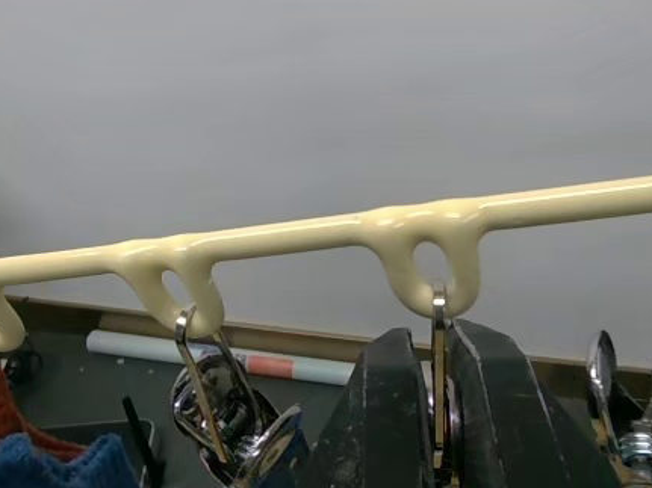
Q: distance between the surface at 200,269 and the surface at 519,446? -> 0.068 m
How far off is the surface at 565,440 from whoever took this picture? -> Roughly 0.065 m.
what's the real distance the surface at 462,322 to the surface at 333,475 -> It's about 0.040 m.
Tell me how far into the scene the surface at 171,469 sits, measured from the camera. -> The camera is 0.914 m from the surface at 171,469.
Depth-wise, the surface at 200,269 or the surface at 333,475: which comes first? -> It looks like the surface at 333,475 is nearer.
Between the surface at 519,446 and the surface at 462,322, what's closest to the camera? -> The surface at 519,446 is closer to the camera.
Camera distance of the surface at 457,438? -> Looks like 0.083 m.
